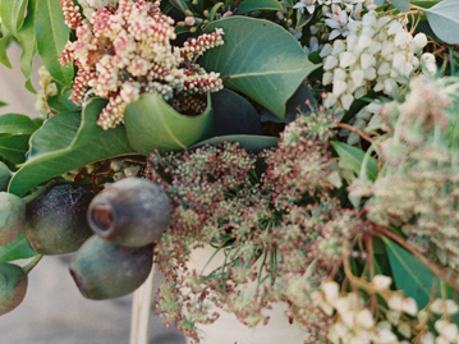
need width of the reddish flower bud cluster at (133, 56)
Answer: 9 cm wide.
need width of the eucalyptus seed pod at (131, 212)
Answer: 5 cm wide.
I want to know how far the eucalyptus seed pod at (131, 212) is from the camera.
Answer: That's 92 cm.
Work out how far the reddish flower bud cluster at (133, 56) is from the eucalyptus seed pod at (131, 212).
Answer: It comes to 9 cm.
